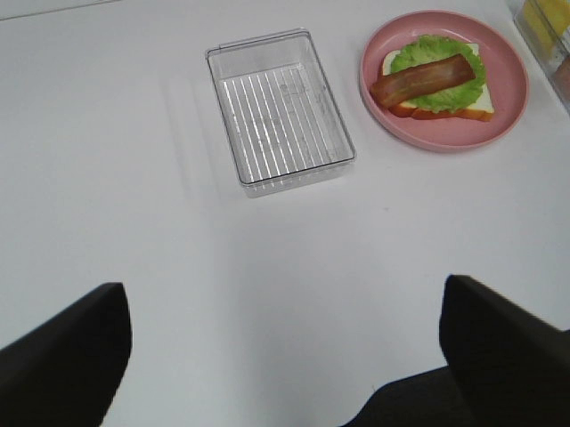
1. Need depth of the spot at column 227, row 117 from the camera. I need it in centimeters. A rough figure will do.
55
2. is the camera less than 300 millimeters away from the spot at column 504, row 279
no
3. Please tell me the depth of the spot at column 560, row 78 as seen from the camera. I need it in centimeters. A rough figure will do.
57
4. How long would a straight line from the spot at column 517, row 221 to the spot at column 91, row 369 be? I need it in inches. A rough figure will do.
20
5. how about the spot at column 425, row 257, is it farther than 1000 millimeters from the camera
no
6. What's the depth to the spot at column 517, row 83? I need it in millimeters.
558
